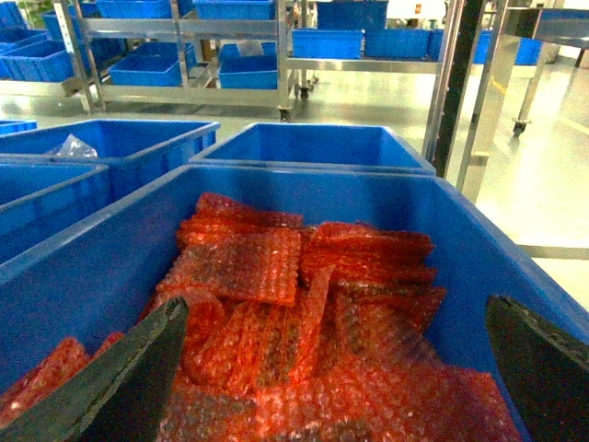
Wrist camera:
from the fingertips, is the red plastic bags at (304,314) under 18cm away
No.

